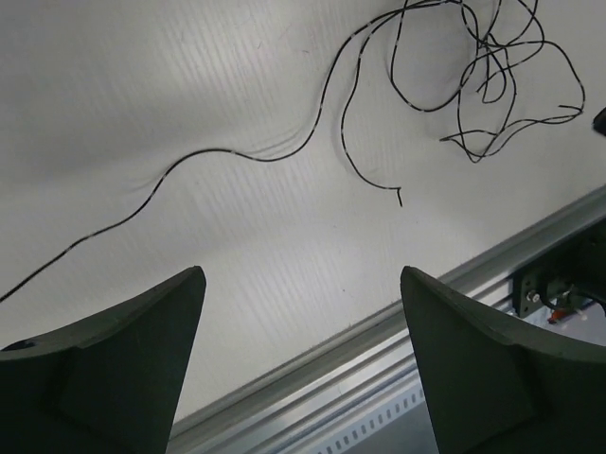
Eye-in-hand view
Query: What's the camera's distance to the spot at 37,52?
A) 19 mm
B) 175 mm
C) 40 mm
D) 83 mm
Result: B
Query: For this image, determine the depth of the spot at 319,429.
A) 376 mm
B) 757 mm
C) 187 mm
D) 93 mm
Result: A
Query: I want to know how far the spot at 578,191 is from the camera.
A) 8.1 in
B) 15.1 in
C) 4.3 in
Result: B
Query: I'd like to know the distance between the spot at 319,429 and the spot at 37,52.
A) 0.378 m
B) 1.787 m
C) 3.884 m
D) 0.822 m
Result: A
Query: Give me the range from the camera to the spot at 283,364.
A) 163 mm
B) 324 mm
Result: B
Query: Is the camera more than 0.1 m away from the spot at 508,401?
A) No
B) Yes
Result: A
